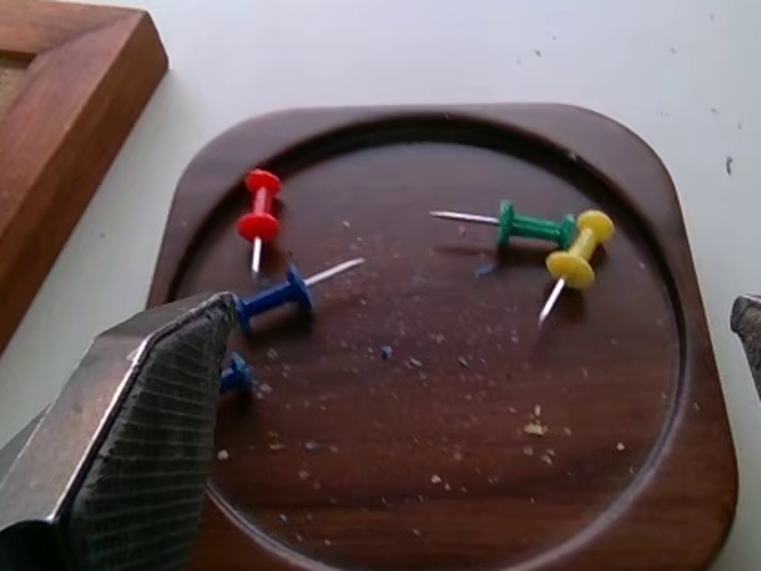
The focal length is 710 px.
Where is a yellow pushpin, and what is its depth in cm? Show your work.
Pixel: (571, 267)
Edge pixels: (545, 301), (610, 218)
Span in pixels = √((610 − 545)² + (301 − 218)²) = 105 px
Physical span ≈ 2.0 cm
Distance = focal length × physical span / span in pixels = 710 × 2.0 / 105 = 13.5 cm
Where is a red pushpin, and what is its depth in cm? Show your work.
Pixel: (256, 225)
Edge pixels: (259, 169), (259, 263)
Span in pixels = 263 − 169 = 94 px
Physical span ≈ 1.8 cm
Distance = focal length × physical span / span in pixels = 710 × 1.8 / 94 = 13.6 cm
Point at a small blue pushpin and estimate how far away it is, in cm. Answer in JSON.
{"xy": [236, 376], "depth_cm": 11.8}
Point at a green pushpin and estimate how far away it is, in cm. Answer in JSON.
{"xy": [513, 225], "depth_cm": 13.2}
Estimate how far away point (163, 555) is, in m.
0.072
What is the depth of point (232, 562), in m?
0.101
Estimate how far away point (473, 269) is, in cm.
13.1
